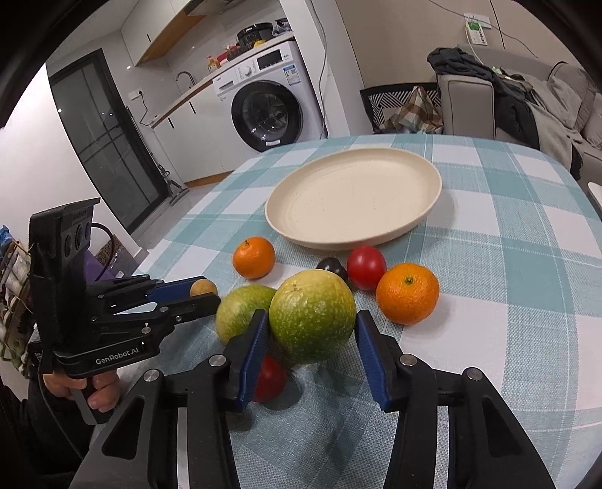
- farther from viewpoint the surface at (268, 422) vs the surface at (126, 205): the surface at (126, 205)
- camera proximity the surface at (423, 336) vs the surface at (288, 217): the surface at (423, 336)
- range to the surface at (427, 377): 63 mm
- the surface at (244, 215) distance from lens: 325 mm
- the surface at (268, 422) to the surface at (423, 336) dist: 116 mm
